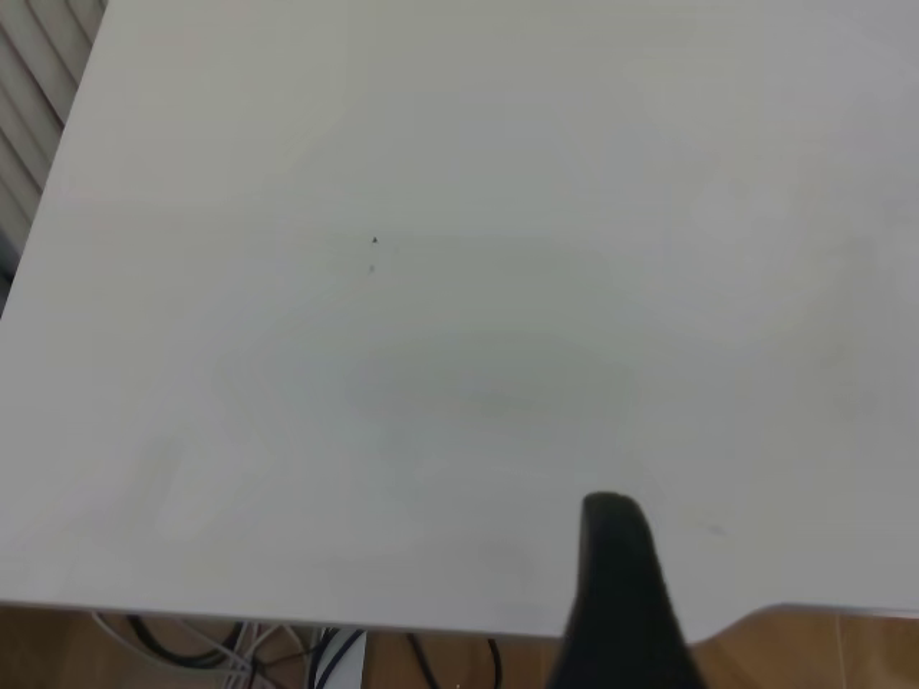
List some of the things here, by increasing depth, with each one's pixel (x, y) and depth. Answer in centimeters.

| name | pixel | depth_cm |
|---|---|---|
| white radiator | [45, 45] | 68.4 |
| black cable | [211, 659] | 129.4 |

